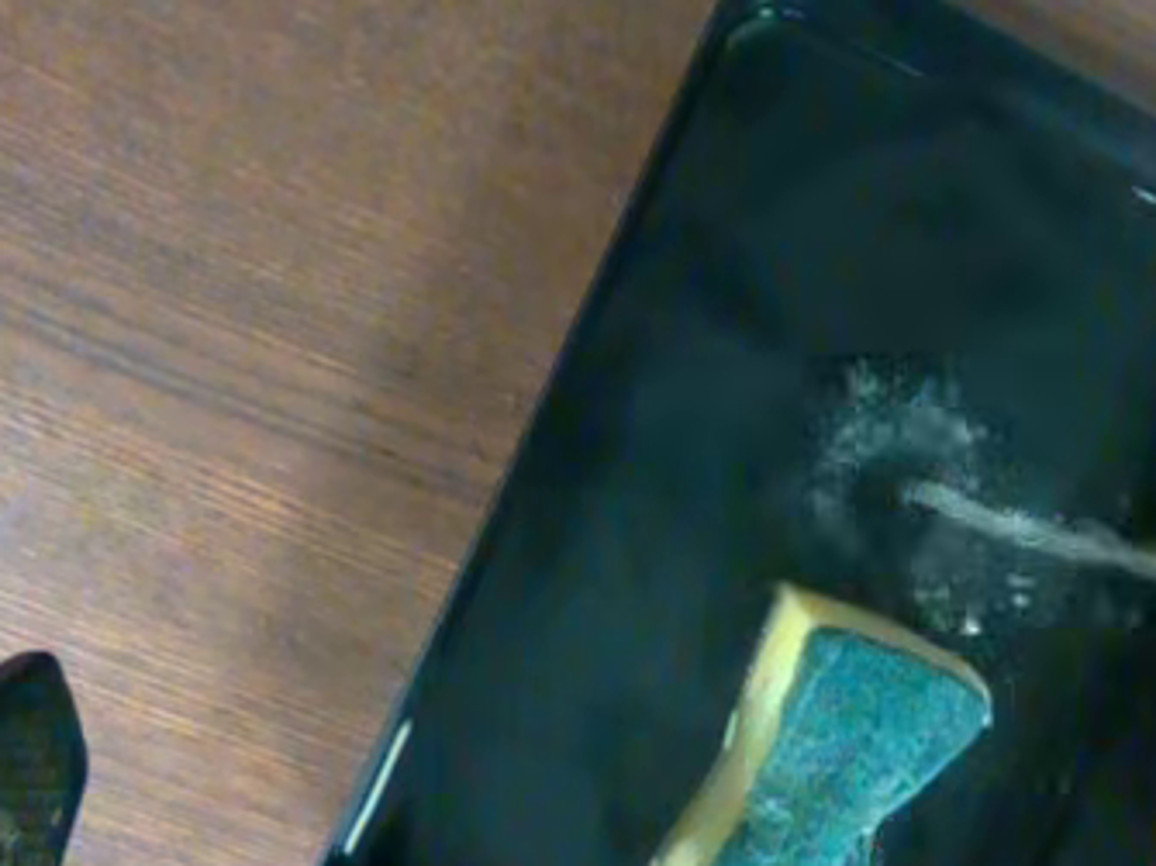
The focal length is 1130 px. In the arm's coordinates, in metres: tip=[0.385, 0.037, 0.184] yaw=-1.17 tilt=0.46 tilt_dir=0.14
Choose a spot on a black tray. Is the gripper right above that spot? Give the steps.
Black tray: pixel (954, 277)
Spot straight below the gripper: (537, 443)
Offset right in the picture ≈ 0.110 m
Offset up in the picture ≈ 0.041 m
Picture right, in the arm's axes = (cos(yaw), sin(yaw)) = (cos(-1.17), sin(-1.17)) = (0.390, -0.921)
Picture up, in the arm's axes = (-sin(yaw), cos(yaw)) = (0.921, 0.390)
Move = offset right × picture right + offset up × picture up = 0.110 × (0.390, -0.921) + 0.041 × (0.921, 0.390) = (0.081, -0.085) m
New position = tip + move = (0.385, 0.037) + (0.081, -0.085) = (0.466, -0.048) m
Distance to move = √(0.081² + (-0.085)²) = 0.117 m
Lined up (within 0.02 m)? 0.117 ≥ 0.02, so no
